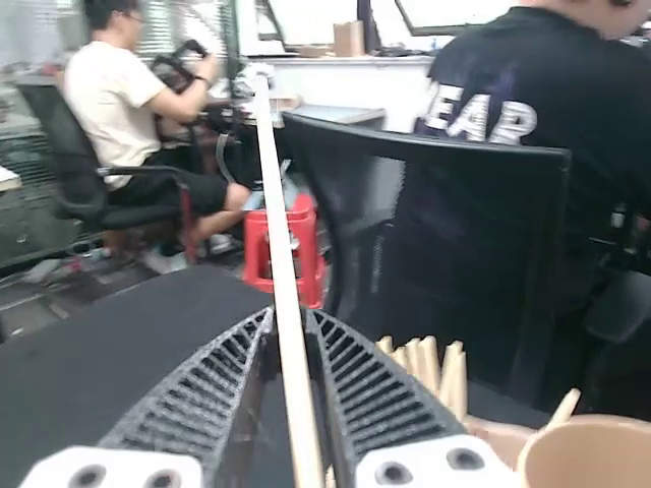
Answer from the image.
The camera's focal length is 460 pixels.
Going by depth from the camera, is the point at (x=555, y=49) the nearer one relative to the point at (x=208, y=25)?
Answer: yes
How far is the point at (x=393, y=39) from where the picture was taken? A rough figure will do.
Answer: around 2103 mm
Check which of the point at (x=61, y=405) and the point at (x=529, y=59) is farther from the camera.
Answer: the point at (x=529, y=59)
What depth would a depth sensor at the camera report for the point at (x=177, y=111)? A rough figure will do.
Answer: around 1709 mm
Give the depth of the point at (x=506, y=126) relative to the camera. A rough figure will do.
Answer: around 574 mm
